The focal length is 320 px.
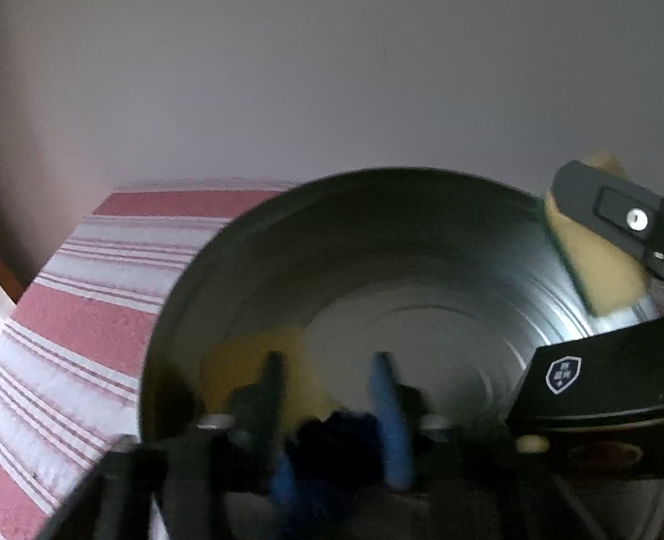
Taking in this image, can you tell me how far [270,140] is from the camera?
0.328 m

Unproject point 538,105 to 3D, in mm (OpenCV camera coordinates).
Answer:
(211, -169, 246)

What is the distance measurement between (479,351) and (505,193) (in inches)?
4.17

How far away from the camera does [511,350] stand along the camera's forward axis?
0.178 meters

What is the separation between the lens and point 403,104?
0.281m

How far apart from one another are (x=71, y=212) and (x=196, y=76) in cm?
37.6

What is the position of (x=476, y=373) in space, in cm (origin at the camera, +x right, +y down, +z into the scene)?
(8.8, 6.3, 17.5)

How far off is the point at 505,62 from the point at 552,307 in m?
0.230

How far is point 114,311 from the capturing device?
220 mm

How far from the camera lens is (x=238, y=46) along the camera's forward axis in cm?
25.4

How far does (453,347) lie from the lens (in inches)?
7.33

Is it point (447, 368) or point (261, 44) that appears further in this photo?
point (261, 44)

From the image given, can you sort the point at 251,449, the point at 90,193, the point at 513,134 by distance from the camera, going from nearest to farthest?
the point at 251,449
the point at 513,134
the point at 90,193

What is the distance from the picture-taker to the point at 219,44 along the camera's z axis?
25.2 cm

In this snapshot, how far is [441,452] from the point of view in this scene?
0.068 metres

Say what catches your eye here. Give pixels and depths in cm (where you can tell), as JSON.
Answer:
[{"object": "shield logo", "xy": [563, 374]}, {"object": "plain pale wall", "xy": [336, 55], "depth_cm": 25.4}, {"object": "yellow sponge", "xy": [258, 369]}, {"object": "round metal tin", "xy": [441, 259], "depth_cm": 20.7}]

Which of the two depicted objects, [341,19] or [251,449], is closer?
[251,449]

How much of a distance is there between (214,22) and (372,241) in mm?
272
